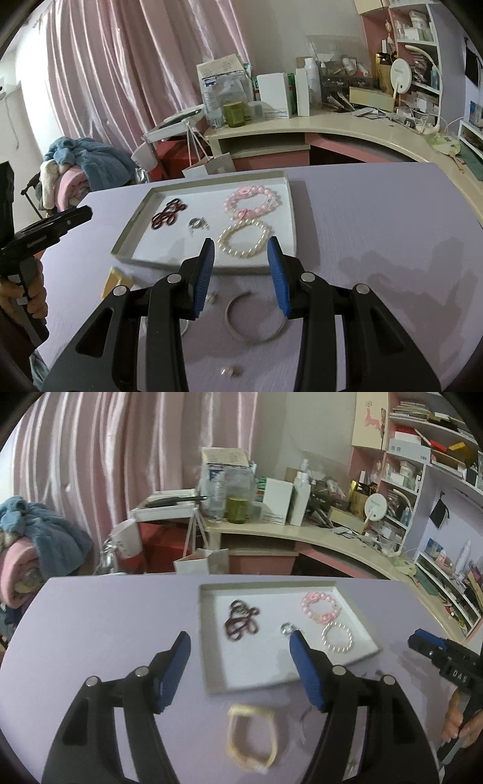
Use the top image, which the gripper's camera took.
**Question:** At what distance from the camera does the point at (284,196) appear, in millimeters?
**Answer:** 312

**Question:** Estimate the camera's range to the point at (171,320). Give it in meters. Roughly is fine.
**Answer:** 0.05

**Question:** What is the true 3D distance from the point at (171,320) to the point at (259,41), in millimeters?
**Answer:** 1085

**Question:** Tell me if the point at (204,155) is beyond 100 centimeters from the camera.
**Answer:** no

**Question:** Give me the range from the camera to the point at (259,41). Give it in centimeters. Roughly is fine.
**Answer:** 72

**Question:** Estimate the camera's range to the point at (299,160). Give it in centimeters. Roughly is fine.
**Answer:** 72

